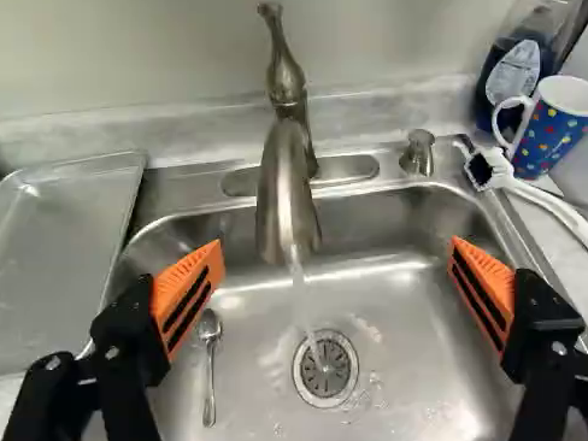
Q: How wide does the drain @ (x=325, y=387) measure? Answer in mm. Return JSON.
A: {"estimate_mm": 112}
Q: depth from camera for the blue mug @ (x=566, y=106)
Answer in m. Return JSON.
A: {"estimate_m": 0.373}
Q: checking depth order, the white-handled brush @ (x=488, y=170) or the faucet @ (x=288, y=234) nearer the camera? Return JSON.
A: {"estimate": "faucet"}
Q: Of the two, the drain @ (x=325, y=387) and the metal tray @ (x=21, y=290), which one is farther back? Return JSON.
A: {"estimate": "drain"}
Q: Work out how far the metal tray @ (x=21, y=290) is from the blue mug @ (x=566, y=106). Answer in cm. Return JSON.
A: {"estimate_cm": 75.0}
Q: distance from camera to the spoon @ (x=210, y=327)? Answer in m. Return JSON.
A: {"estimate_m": 0.511}
